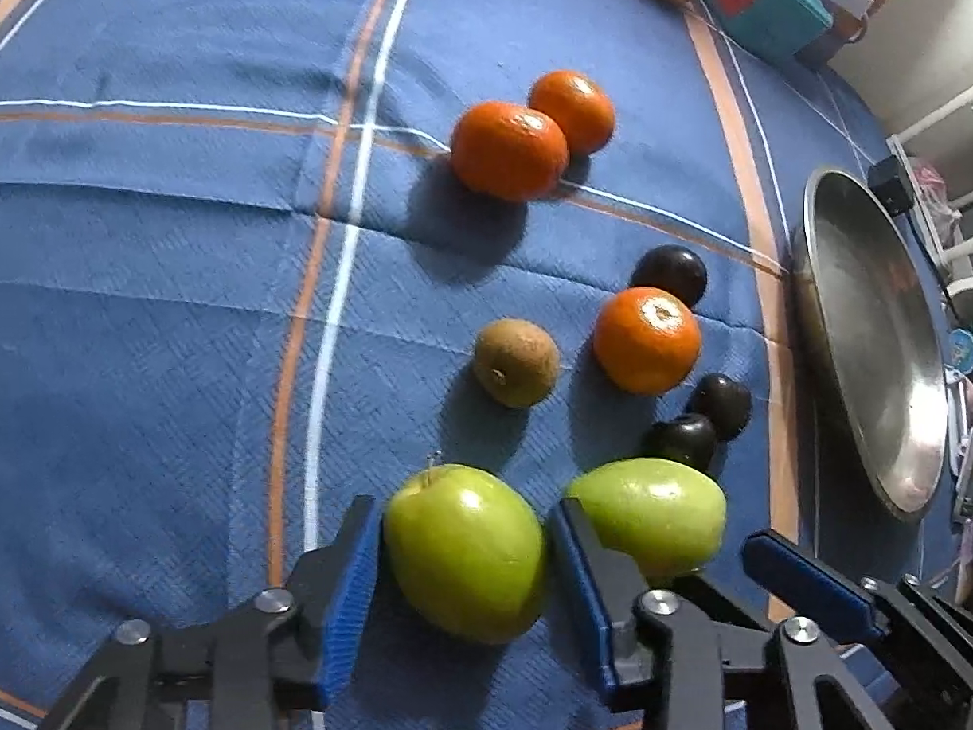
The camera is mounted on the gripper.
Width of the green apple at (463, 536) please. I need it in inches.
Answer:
1.5 in
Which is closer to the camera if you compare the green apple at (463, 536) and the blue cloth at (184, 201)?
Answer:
the green apple
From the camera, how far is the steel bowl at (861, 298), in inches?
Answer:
10.3 in
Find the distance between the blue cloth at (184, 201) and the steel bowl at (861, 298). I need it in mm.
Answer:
401 mm
